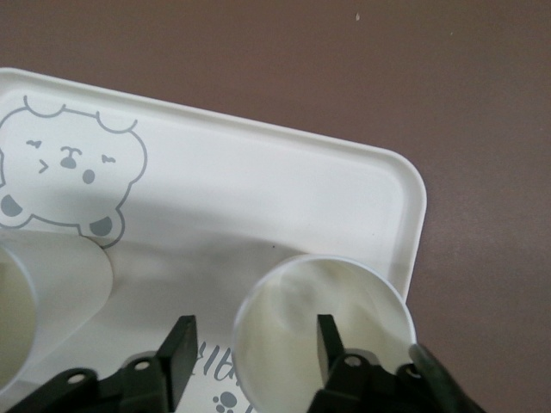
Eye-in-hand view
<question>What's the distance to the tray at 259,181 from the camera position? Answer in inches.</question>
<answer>approximately 9 inches</answer>
